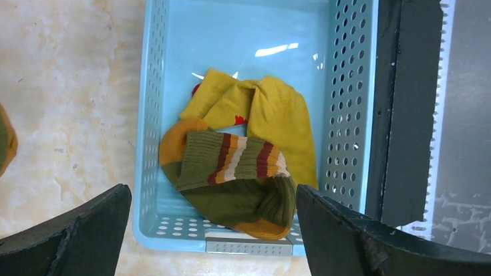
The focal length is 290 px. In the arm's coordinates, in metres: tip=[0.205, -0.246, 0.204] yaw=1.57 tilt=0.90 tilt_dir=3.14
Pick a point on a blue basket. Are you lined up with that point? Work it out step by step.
Blue basket: at (298, 39)
Spot straight below the gripper: (211, 179)
Gap right in the picture: about 0.103 m
Gap up in the picture: about 0.162 m
Picture right, in the arm's axes = (cos(yaw), sin(yaw)) = (cos(1.57), sin(1.57)) = (0.001, 1.000)
Picture up, in the arm's axes = (-sin(yaw), cos(yaw)) = (-1.000, 0.001)
Move = gap right * picture right + gap up * picture up = 0.103 * (0.001, 1.000) + 0.162 * (-1.000, 0.001) = (-0.162, 0.103) m
Target = tip + move = (0.205, -0.246) + (-0.162, 0.103) = (0.043, -0.143) m
Distance to move = sqrt((-0.162)^2 + 0.103^2) = 0.192 m
Lined up (within 0.02 m)? 0.192 >= 0.02, so no
